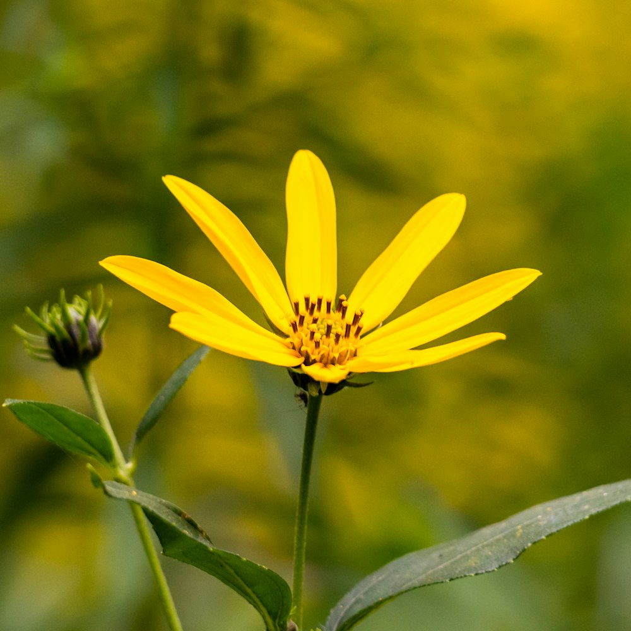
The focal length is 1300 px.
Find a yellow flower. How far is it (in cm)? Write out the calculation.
Pixel: (312, 286)
Opposite edges: (101, 261), (533, 280)
Apparent size = sqrt((533 - 101)^2 + (280 - 261)^2) = 432 px
Actual size: about 6.9 cm
Distance from the camera = focal length * actual size / apparent size = 1300 * 6.9 / 432 = 20.8 cm
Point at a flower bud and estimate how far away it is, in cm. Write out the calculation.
Pixel: (68, 331)
Opposite edges: (26, 349), (111, 310)
Apparent size = sqrt((111 - 26)^2 + (349 - 310)^2) = 94 px
Actual size: about 1.5 cm
Distance from the camera = focal length * actual size / apparent size = 1300 * 1.5 / 94 = 20.7 cm
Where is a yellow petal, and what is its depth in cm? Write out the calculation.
Pixel: (447, 312)
Opposite edges: (358, 353), (539, 271)
Apparent size = sqrt((539 - 358)^2 + (353 - 271)^2) = 199 px
Actual size: about 3.0 cm
Distance from the camera = focal length * actual size / apparent size = 1300 * 3.0 / 199 = 19.6 cm
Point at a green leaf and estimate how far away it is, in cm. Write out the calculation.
Pixel: (167, 394)
Opposite edges: (129, 450), (202, 346)
Apparent size = sqrt((202 - 129)^2 + (450 - 346)^2) = 127 px
Actual size: about 1.9 cm
Distance from the camera = focal length * actual size / apparent size = 1300 * 1.9 / 127 = 19.4 cm
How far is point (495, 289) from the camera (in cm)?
19.5
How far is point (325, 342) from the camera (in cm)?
20.5
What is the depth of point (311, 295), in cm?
22.3
